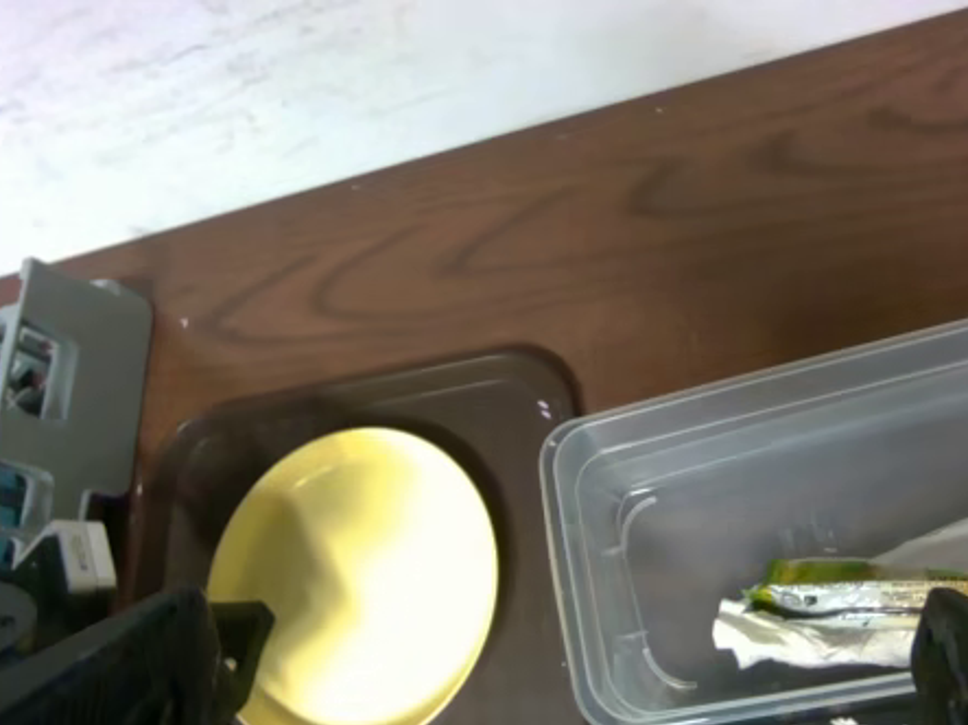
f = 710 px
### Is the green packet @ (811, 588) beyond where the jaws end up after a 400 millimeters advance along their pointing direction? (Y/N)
N

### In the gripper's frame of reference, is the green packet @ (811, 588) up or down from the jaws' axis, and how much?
149 millimeters down

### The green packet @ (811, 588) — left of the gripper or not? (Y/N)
N

